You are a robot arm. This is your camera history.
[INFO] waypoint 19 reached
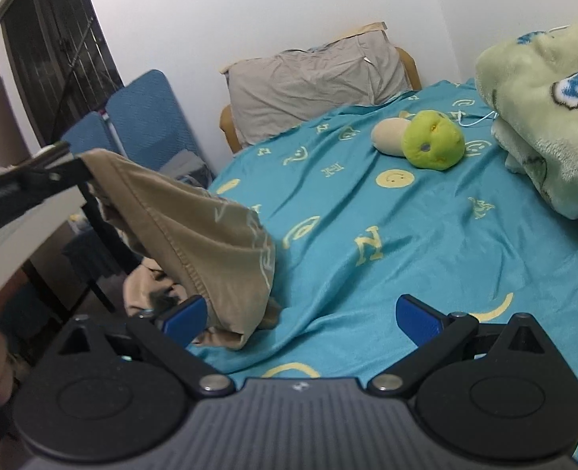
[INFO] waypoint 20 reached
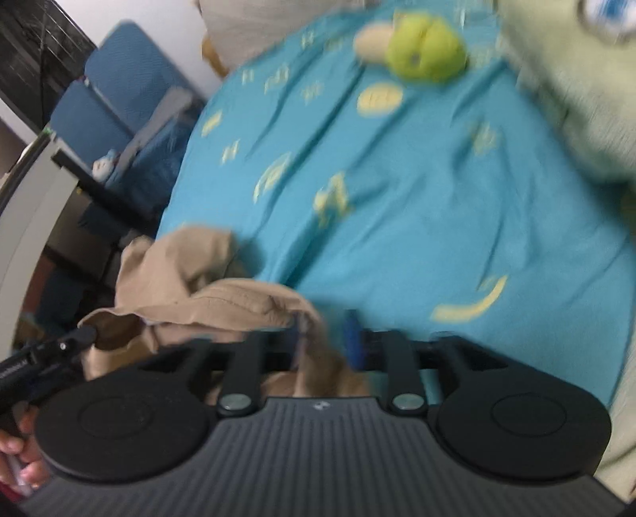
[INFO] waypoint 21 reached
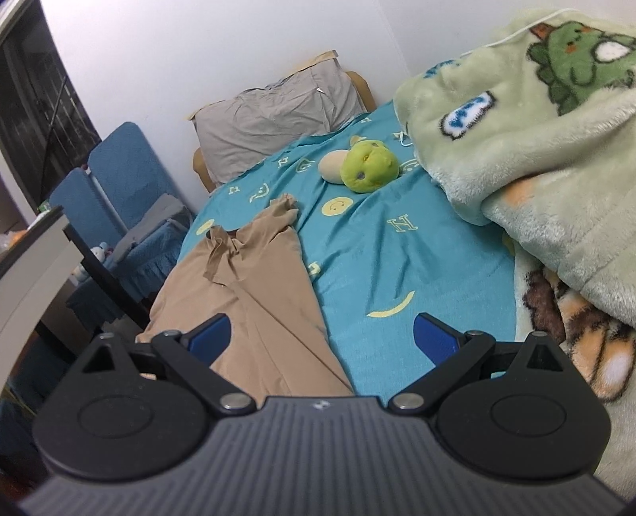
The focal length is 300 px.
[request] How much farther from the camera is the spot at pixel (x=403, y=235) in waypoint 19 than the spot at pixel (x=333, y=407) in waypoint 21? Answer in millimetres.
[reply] 270 mm.
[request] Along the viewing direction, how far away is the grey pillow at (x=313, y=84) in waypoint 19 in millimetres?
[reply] 885 mm.
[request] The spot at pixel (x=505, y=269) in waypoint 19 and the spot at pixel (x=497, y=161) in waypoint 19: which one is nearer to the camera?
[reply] The spot at pixel (x=505, y=269) in waypoint 19.
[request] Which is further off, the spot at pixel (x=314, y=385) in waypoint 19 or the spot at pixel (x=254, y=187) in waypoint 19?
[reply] The spot at pixel (x=254, y=187) in waypoint 19.
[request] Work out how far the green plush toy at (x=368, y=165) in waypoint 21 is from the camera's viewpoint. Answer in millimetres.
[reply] 551 mm.
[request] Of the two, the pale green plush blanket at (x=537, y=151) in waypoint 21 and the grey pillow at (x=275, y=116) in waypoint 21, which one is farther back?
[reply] The grey pillow.
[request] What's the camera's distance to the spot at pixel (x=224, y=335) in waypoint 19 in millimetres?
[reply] 236 mm.
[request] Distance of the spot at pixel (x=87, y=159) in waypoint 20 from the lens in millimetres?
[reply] 1064 mm.
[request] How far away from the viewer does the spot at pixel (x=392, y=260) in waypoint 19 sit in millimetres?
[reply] 305 mm.
